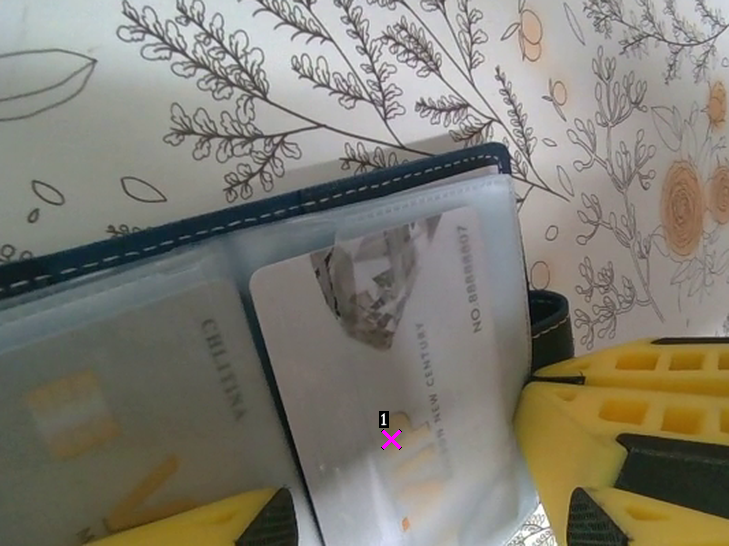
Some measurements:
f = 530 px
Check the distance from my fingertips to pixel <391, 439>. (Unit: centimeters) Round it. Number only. 2
